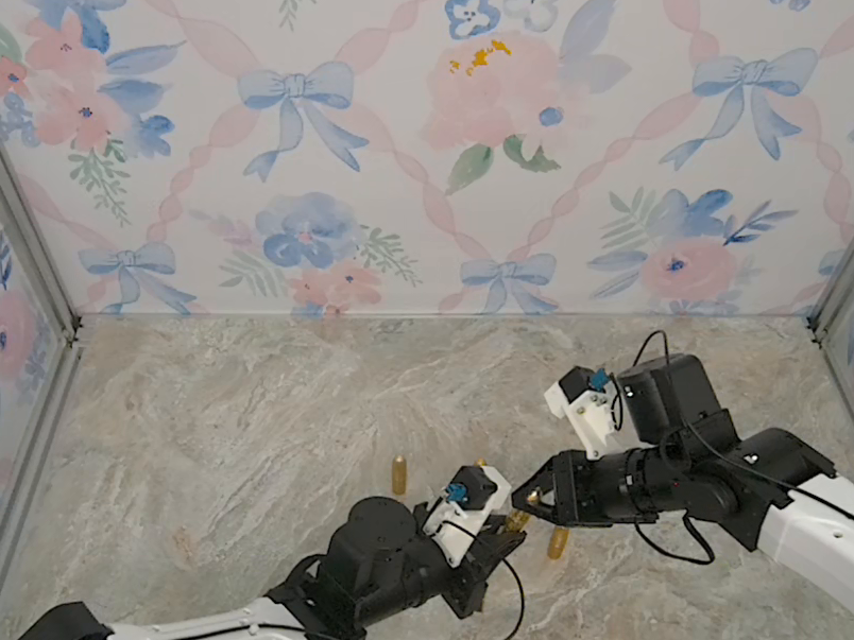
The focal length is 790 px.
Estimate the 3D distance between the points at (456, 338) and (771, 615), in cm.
56.9
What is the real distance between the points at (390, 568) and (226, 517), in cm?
41.9
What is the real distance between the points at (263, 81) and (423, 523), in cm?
58.5
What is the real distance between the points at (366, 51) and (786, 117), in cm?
53.8
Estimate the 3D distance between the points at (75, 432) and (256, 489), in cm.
27.9
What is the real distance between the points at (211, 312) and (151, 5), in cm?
47.2
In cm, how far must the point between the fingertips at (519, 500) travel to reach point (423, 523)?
10.4
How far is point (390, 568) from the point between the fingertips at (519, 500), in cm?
19.1
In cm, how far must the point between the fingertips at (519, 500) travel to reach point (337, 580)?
22.3
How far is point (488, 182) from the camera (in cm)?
108.1
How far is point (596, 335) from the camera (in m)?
1.225
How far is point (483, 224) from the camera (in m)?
1.128
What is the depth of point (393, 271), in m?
1.204
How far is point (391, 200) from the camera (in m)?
1.107
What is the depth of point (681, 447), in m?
0.619
